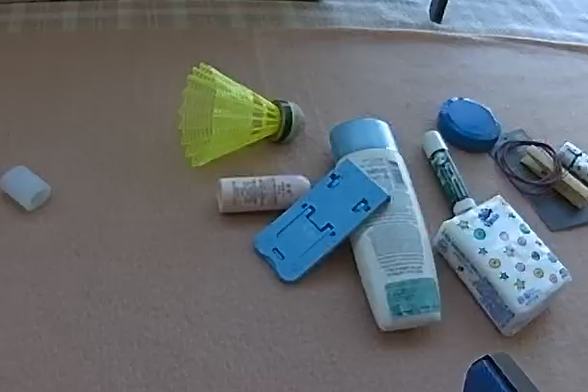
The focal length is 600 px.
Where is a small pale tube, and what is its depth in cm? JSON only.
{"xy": [240, 194], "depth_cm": 34.9}
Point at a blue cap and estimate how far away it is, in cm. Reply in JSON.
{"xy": [465, 121], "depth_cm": 41.6}
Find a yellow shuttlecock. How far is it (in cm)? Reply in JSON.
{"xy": [224, 116], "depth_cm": 35.2}
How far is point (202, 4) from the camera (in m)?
0.517
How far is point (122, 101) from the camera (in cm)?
42.2
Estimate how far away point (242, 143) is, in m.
0.385
